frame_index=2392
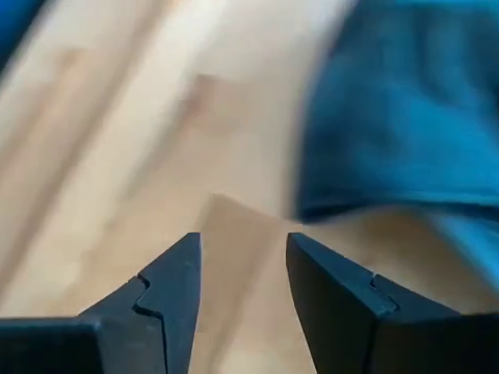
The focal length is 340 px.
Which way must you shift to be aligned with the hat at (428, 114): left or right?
right

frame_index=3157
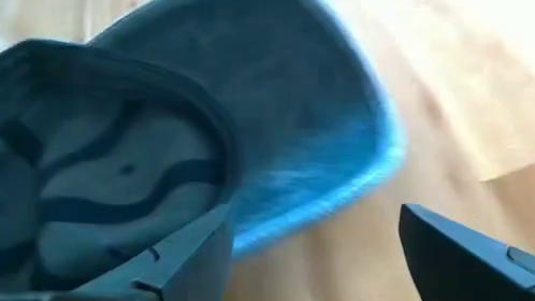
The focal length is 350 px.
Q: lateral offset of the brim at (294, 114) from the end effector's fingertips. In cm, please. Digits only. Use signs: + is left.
0.8

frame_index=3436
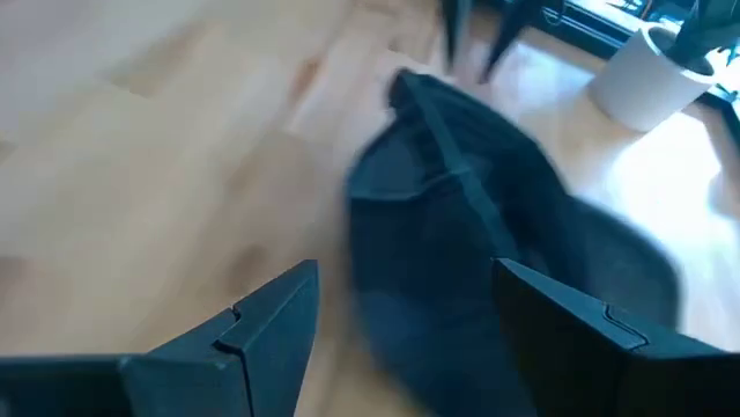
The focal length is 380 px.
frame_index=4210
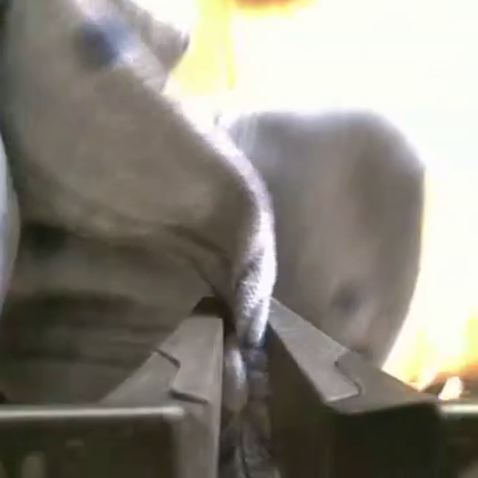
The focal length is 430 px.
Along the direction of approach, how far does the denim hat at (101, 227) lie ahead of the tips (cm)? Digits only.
1.9

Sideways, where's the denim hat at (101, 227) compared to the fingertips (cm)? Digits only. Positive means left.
3.9

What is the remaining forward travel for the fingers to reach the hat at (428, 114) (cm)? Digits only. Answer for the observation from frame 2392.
6.3

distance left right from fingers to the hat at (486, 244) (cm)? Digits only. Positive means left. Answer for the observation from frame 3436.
-4.1

